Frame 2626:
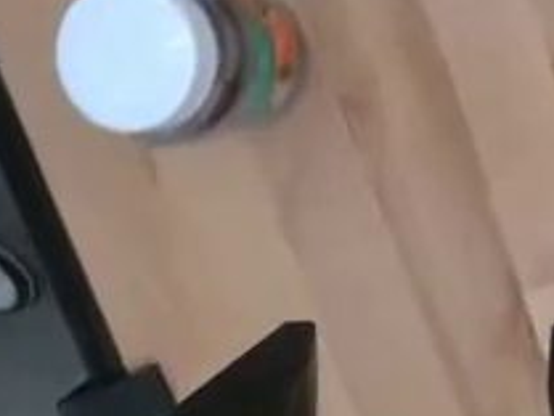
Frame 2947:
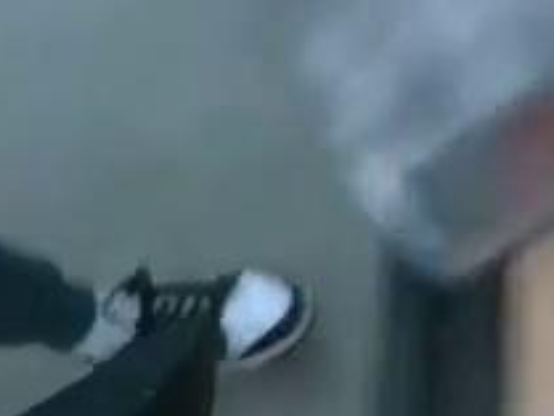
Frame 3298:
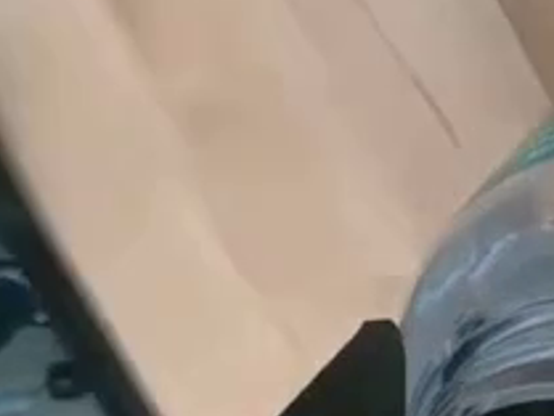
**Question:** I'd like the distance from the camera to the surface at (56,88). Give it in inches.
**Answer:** 10.0 inches

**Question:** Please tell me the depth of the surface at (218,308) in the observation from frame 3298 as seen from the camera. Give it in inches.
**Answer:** 9.9 inches

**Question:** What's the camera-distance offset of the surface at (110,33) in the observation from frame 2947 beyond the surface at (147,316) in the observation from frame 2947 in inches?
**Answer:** 11.3 inches

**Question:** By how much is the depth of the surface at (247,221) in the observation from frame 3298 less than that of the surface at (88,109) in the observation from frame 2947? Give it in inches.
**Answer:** 39.5 inches

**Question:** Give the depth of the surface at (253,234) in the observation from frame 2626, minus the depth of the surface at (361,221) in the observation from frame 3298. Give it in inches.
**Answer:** 7.1 inches

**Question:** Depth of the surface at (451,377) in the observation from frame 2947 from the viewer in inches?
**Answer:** 4.8 inches

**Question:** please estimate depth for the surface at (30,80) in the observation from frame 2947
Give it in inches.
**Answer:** 51.1 inches

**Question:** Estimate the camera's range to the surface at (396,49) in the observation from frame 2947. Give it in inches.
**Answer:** 3.5 inches

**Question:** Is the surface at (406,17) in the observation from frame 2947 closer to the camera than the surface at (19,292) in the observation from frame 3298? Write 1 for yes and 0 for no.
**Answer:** 1

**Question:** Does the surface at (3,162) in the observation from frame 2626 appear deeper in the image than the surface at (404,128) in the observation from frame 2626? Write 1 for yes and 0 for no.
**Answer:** 1

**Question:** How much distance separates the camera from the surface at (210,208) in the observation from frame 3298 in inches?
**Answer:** 9.6 inches

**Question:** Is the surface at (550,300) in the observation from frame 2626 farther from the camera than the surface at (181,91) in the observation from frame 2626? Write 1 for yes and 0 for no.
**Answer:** 1

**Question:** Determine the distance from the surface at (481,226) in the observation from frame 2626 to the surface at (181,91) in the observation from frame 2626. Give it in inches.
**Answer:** 6.2 inches

